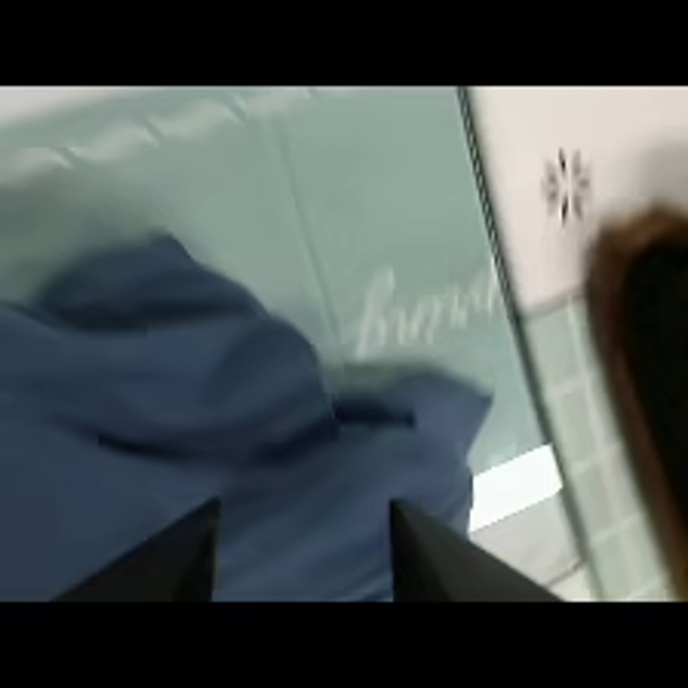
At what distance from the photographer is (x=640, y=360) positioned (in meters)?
0.428

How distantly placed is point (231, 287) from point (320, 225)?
0.054 meters

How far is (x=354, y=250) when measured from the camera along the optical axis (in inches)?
13.79

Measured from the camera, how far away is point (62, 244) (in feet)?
0.990

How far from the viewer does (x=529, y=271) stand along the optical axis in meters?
0.389

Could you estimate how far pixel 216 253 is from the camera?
32.7 centimetres

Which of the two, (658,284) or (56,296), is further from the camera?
(658,284)

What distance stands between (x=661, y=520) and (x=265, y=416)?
0.288 meters

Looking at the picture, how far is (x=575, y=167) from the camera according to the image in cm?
38.7

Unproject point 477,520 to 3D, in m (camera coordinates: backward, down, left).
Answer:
(-0.408, 0.080, -0.104)

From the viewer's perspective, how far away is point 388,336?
36.5cm

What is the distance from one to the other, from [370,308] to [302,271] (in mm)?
41

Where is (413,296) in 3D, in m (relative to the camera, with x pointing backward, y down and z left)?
(-0.366, -0.045, -0.059)

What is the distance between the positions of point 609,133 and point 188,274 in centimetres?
24.9

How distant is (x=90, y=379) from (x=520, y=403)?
9.39 inches

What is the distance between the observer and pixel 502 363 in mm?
394

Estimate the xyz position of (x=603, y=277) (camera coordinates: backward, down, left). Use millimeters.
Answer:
(-408, -60, -176)

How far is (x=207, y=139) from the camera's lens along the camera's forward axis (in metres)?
0.317

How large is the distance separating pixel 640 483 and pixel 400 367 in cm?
19.6
